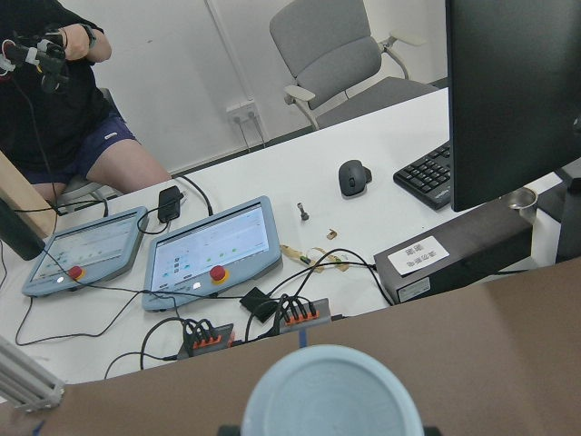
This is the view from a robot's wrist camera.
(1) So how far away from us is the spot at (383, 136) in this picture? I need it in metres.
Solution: 1.035 metres
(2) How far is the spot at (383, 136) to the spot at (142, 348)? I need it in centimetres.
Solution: 72.0 centimetres
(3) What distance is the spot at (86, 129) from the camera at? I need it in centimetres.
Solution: 141.7 centimetres
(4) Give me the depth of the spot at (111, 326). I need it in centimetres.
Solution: 86.0 centimetres
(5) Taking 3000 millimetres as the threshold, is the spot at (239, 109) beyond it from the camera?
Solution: No
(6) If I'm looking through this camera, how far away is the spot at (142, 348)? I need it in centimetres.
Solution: 64.9 centimetres
